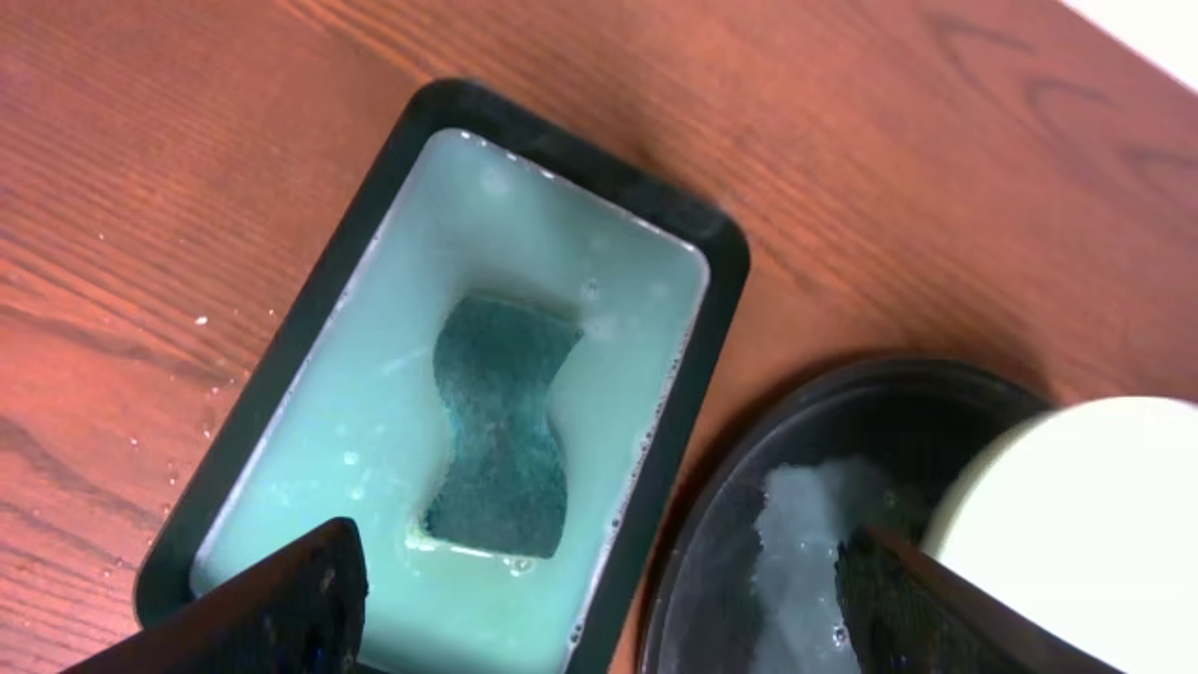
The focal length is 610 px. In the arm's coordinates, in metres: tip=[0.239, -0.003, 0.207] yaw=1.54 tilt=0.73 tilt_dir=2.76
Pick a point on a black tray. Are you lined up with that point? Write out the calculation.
Black tray: at (452, 103)
Where the gripper would land if it went straight down: (479, 499)
Gap right in the picture ≈ -0.024 m
Gap up in the picture ≈ 0.194 m
Picture right, in the arm's axes = (cos(yaw), sin(yaw)) = (cos(1.54), sin(1.54)) = (0.031, 1.000)
Picture up, in the arm's axes = (-sin(yaw), cos(yaw)) = (-1.000, 0.031)
Move = gap right × picture right + gap up × picture up = -0.024 × (0.031, 1.000) + 0.194 × (-1.000, 0.031) = (-0.195, -0.018) m
Target = tip + move = (0.239, -0.003) + (-0.195, -0.018) = (0.044, -0.021) m
Distance to move = √((-0.195)² + (-0.018)²) = 0.196 m
Lined up (within 0.02 m)? 0.196 ≥ 0.02, so no
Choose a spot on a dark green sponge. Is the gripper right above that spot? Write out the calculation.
Dark green sponge: at (506, 343)
Where the gripper would land if it went straight down: (479, 499)
Gap right in the picture ≈ 0.009 m
Gap up in the picture ≈ 0.071 m
Picture right, in the arm's axes = (cos(yaw), sin(yaw)) = (cos(1.54), sin(1.54)) = (0.031, 1.000)
Picture up, in the arm's axes = (-sin(yaw), cos(yaw)) = (-1.000, 0.031)
Move = gap right × picture right + gap up × picture up = 0.009 × (0.031, 1.000) + 0.071 × (-1.000, 0.031) = (-0.071, 0.011) m
Target = tip + move = (0.239, -0.003) + (-0.071, 0.011) = (0.168, 0.008) m
Distance to move = √((-0.071)² + 0.011²) = 0.072 m
Lined up (within 0.02 m)? 0.072 ≥ 0.02, so no
